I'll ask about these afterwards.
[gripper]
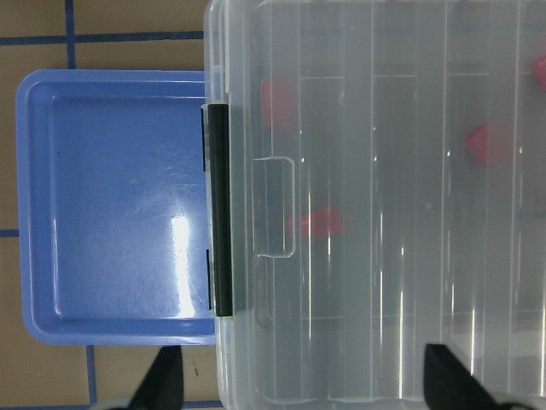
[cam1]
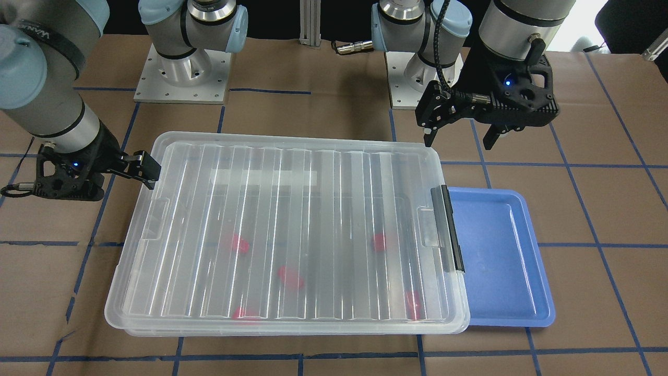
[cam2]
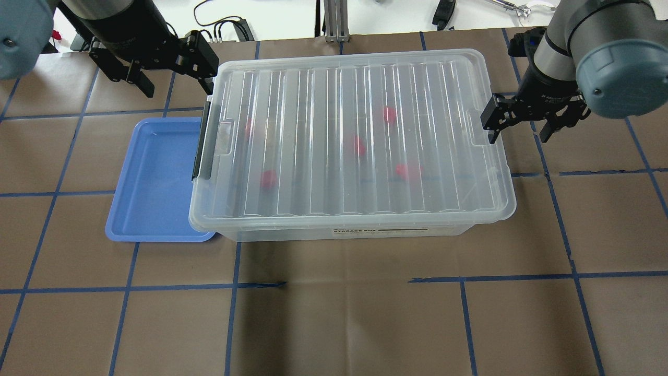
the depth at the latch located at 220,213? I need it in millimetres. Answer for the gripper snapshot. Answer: Around 327 millimeters.
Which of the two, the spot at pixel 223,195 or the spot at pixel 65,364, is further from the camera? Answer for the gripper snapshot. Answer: The spot at pixel 65,364.
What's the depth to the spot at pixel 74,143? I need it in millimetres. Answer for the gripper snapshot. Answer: Around 492 millimeters.
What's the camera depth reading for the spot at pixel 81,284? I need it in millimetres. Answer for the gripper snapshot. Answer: Around 505 millimeters.
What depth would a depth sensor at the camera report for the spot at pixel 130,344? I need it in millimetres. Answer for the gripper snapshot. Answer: Around 490 millimeters.
